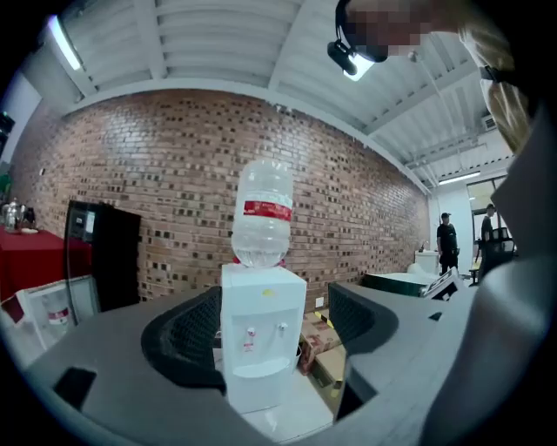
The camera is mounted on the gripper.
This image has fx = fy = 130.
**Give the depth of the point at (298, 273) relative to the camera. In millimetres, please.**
It's about 1071 millimeters away.

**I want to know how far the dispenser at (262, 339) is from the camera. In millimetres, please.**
Depth: 378 millimeters.

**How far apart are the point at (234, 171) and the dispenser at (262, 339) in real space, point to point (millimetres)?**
Best guess: 1051 millimeters.

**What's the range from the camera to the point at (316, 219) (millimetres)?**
Maybe 1171 millimeters.

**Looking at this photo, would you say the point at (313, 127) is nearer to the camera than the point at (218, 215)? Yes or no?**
No.

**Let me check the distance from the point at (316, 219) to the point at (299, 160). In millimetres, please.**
My estimate is 583 millimeters.

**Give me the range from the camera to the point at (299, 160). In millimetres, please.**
Somewhere near 1175 millimeters.

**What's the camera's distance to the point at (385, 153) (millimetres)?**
It's about 1853 millimeters away.

